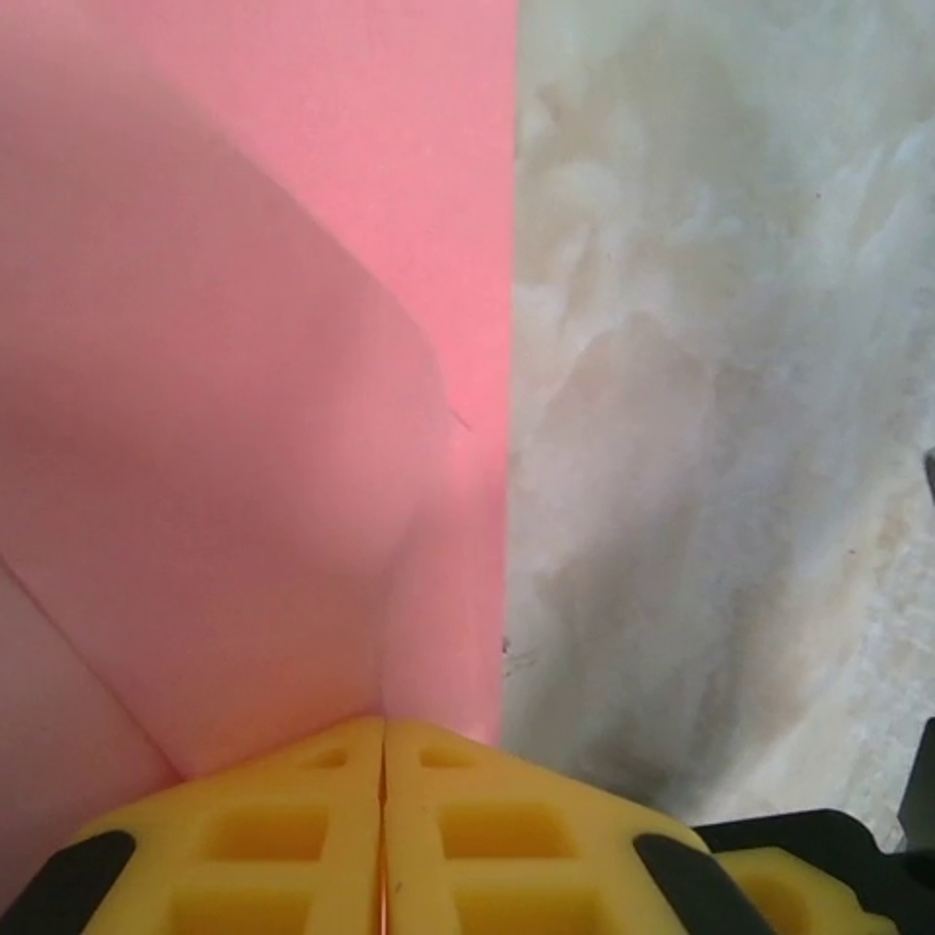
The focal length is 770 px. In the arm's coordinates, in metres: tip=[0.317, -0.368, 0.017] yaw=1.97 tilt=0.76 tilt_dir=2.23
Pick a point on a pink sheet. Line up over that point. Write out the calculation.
Pink sheet: pixel (170, 390)
Spot straight below the gripper: (373, 746)
Gap right in the image ≈ -0.024 m
Gap up in the image ≈ 0.047 m
Image right, in the arm's axes = (cos(yaw), sin(yaw)) = (cos(1.97), sin(1.97)) = (-0.389, 0.921)
Image up, in the arm's axes = (-sin(yaw), cos(yaw)) = (-0.921, -0.389)
Move = gap right · image right + gap up · image up = -0.024 · (-0.389, 0.921) + 0.047 · (-0.921, -0.389) = (-0.034, -0.040) m
New position = tip + move = (0.317, -0.368) + (-0.034, -0.040) = (0.283, -0.408) m
Length of the move = √((-0.034)² + (-0.040)²) = 0.052 m
Lined up before the move (within 0.02 m)? 0.052 ≥ 0.02, so no
